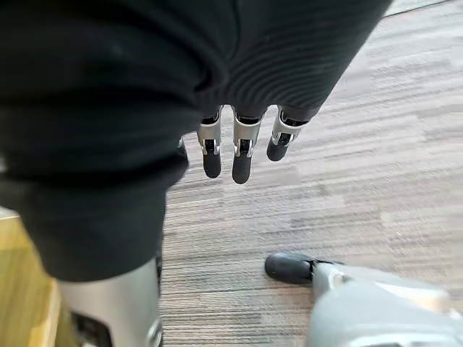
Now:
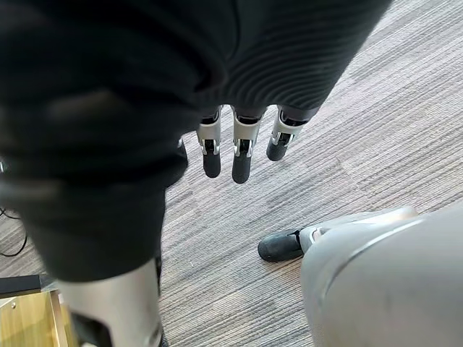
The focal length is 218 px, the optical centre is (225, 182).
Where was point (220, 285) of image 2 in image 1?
[214, 279]
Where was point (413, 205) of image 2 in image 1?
[435, 282]
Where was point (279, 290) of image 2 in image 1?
[270, 308]
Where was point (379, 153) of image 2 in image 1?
[422, 219]
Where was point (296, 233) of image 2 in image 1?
[311, 262]
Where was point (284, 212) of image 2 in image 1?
[304, 236]
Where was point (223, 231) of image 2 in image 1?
[237, 230]
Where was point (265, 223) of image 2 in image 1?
[280, 239]
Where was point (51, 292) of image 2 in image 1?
hidden
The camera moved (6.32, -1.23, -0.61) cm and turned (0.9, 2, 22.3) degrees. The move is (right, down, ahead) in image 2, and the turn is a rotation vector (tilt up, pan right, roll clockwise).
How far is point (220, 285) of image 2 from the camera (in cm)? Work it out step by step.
Same point in image 1: (214, 279)
Lens distortion: small
Corrected for the turn = (214, 279) rotated by (-0.9, -2, -22.3) degrees = (245, 281)
Parallax in x = 245 - 220 = 25 px
Pixels from centre = 245 - 225 = 20 px
Depth = (focal length · move right - pixels from centre · move ahead) / parallax = (218 · 6.32 - 20 · (-0.61)) / 25 = (1377.76 - (-12.2)) / 25 = 1389.96 / 25 = 55.6 cm
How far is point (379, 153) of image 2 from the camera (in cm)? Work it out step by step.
Same point in image 1: (422, 219)
Lens distortion: small
Corrected for the turn = (422, 219) rotated by (-0.9, -2, -22.3) degrees = (409, 147)
Parallax in x = 409 - 379 = 30 px
Pixels from centre = 409 - 225 = 184 px
Depth = (focal length · move right - pixels from centre · move ahead) / parallax = (218 · 6.32 - 184 · (-0.61)) / 30 = (1377.76 - (-112.24)) / 30 = 1490 / 30 = 49.7 cm
